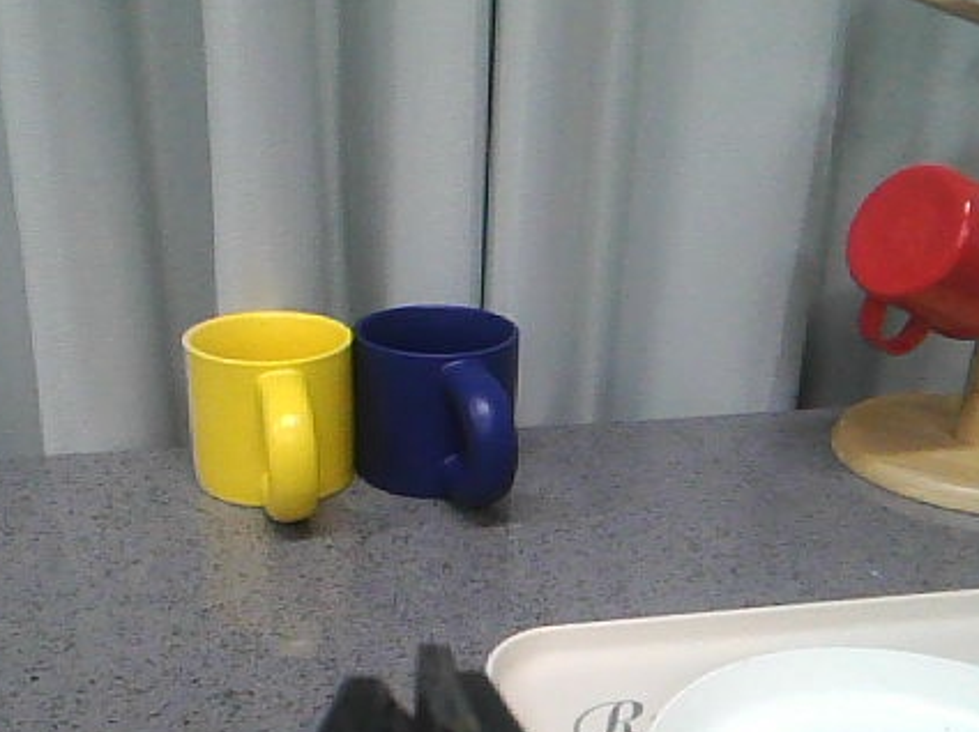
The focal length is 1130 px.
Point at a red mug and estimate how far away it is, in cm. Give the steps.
Position in the image: (952, 249)
Edges: (938, 166), (968, 336)
Apparent span = √((968 - 938)² + (336 - 166)²) = 173 px
Physical span ≈ 8.4 cm
Depth = focal length · physical span / apparent span = 1130 · 8.4 / 173 = 54.9 cm
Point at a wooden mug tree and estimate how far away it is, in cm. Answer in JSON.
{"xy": [973, 452], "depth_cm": 62.2}
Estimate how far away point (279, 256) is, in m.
0.624
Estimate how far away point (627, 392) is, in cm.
70.4
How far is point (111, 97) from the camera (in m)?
0.590
